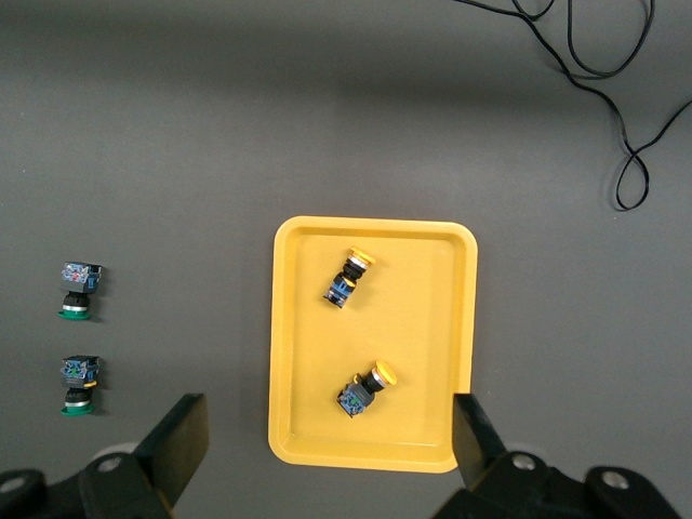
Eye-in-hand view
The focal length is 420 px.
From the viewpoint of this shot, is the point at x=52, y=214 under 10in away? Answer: nope
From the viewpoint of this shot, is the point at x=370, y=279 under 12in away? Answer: nope
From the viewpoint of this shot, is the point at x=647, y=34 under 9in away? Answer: nope
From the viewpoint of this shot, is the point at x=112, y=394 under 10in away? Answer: nope
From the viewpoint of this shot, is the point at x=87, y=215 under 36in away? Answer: yep
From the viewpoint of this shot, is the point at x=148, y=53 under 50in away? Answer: yep
